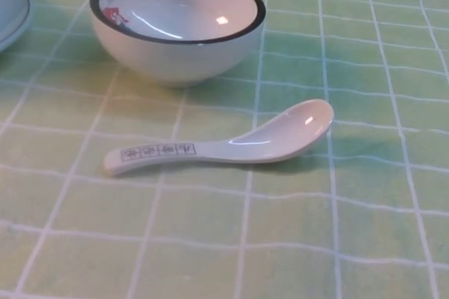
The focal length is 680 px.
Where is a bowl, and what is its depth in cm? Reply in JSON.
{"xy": [178, 18], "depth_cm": 45.4}
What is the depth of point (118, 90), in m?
0.409
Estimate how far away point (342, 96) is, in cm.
43.5
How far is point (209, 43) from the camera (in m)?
0.380
